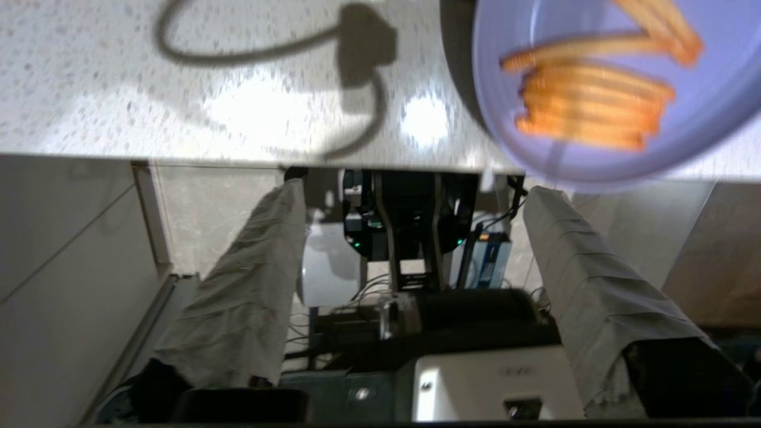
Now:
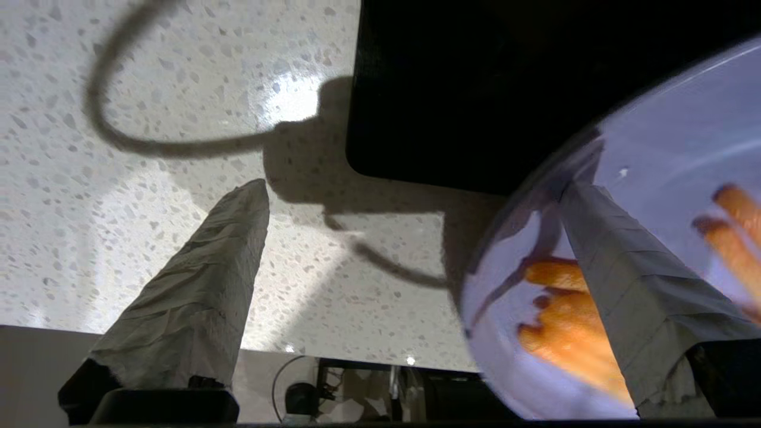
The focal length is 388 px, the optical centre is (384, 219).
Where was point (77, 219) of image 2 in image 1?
[159, 53]
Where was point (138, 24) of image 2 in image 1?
out of view
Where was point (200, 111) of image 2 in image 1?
out of view
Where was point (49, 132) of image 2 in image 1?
out of view
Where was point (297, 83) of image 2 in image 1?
out of view
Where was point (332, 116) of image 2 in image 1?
out of view
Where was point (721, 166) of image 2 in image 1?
out of view
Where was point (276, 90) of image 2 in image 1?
out of view
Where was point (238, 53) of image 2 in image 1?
out of view
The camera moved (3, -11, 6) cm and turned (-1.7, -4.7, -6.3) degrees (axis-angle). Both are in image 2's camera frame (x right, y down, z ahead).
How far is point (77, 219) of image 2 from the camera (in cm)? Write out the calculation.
Match in image 1: (159, 53)
Lens distortion: small
Without the rotation = (159, 53) rotated by (1.7, 4.7, 6.3) degrees = (216, 25)
Shift in y = 25 - 219 = -194 px
Pixels from centre = 25 - 219 = -194 px
Depth = (focal length · move down - pixels from centre · move ahead) / shift = (388 · (-11) - (-194) · 6) / (-194) = (-4268 - (-1164)) / (-194) = -3104 / (-194) = 16.0 cm
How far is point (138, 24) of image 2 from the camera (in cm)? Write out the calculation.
Match in image 1: out of view, so can't triangulate
Depth ≈ 11.6 cm
